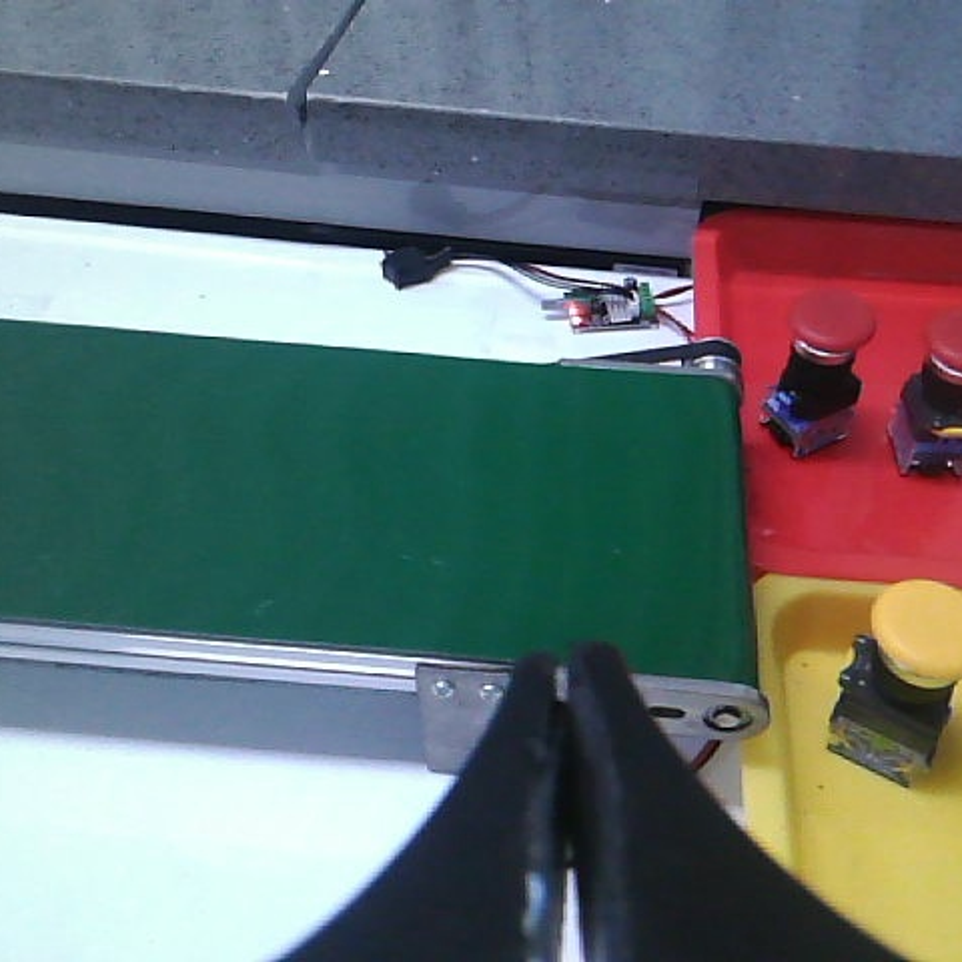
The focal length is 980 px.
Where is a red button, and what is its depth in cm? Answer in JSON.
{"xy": [832, 321], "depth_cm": 42.6}
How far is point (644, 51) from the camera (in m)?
0.579
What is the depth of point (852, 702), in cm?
35.0
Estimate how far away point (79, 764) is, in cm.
36.3
